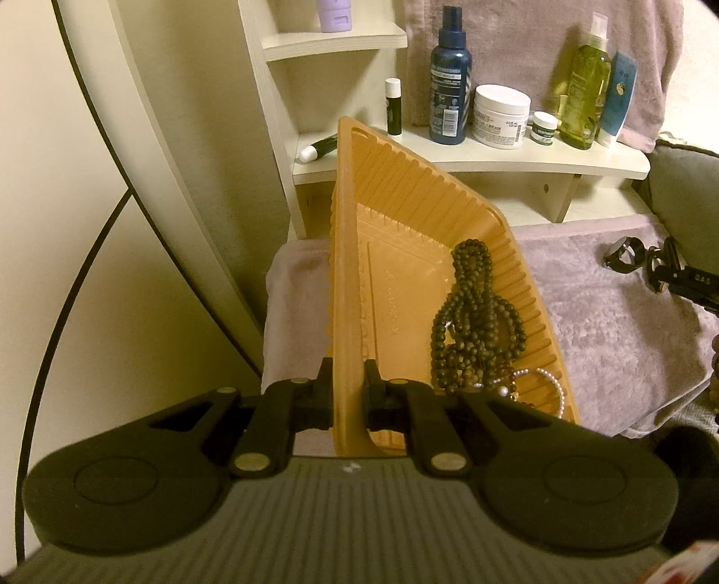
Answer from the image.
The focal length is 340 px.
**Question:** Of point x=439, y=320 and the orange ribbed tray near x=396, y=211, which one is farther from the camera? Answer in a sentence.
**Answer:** Between the orange ribbed tray near x=396, y=211 and point x=439, y=320, the greater distance from the camera belongs to the orange ribbed tray near x=396, y=211.

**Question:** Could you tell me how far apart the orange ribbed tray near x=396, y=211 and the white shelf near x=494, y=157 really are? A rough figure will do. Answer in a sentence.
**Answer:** Measured in 3D, the distance from the orange ribbed tray near x=396, y=211 to the white shelf near x=494, y=157 is 13 centimeters.

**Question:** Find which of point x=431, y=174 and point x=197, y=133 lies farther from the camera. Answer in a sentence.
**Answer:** Of point x=431, y=174 and point x=197, y=133, the more distant from the viewpoint is point x=197, y=133.

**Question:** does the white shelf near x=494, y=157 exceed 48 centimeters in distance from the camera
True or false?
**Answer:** false

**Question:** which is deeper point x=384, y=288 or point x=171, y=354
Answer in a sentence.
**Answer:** Depth comparison of point x=384, y=288 and point x=171, y=354: the farther is point x=171, y=354.

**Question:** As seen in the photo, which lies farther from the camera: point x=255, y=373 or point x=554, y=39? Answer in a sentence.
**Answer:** Of point x=255, y=373 and point x=554, y=39, the one sitting further away is point x=255, y=373.

